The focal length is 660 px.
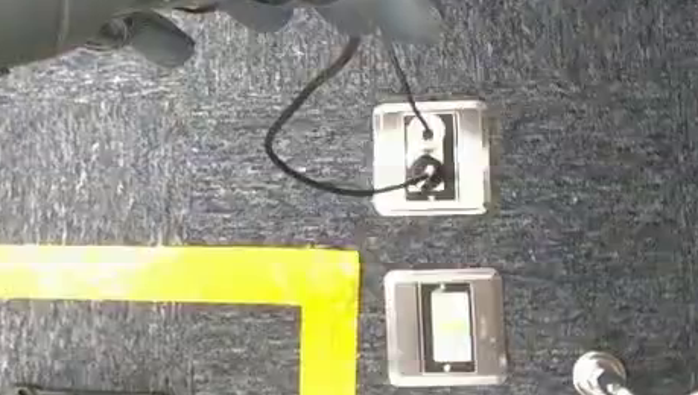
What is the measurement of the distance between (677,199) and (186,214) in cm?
51.0

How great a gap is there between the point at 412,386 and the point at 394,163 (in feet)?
0.775

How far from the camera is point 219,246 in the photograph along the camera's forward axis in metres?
0.711

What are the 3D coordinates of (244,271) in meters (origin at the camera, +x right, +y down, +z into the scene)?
(-0.116, 0.081, 0.708)

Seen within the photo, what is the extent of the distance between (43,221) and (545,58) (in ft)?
1.904

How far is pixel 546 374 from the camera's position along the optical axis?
684 mm

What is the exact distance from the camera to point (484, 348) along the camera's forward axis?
2.260 feet

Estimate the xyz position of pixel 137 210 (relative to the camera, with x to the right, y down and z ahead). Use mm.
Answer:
(-239, 14, 720)

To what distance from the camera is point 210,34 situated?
72.9 cm

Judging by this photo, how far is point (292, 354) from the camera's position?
2.297 ft

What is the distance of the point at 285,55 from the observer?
72.3 cm

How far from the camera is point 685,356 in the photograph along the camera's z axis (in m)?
0.676

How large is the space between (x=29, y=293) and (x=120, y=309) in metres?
0.113

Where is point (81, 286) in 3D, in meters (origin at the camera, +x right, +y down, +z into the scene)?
(-0.305, 0.101, 0.717)

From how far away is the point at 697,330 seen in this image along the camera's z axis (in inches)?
26.67

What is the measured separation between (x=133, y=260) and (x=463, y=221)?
36.4cm

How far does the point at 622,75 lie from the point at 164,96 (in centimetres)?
48.6

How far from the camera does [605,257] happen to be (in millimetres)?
689
